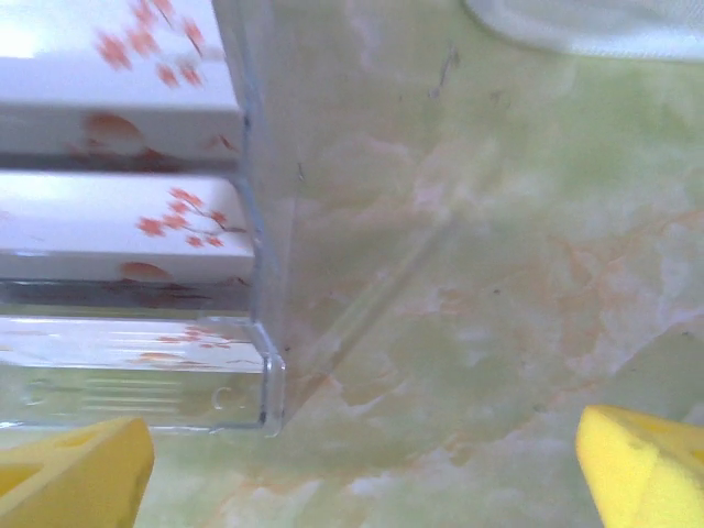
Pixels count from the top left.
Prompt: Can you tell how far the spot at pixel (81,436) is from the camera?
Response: 8.2 cm.

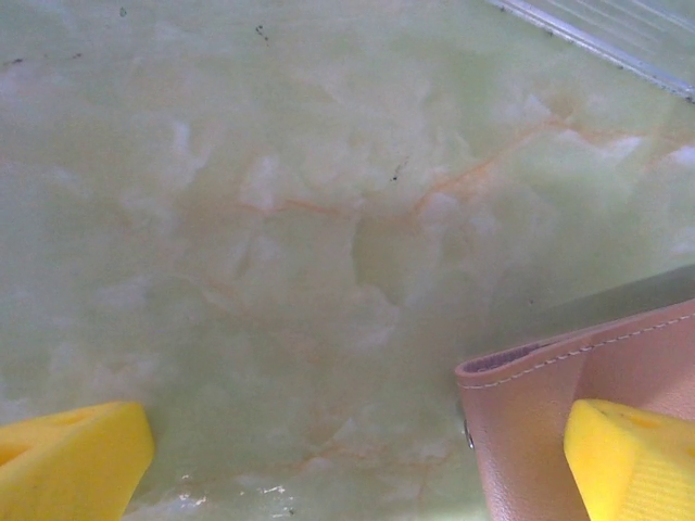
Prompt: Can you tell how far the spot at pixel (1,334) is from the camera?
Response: 9.0 cm.

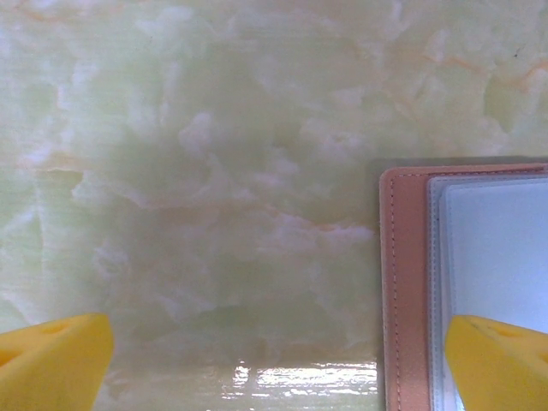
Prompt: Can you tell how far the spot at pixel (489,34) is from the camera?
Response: 12.3 cm.

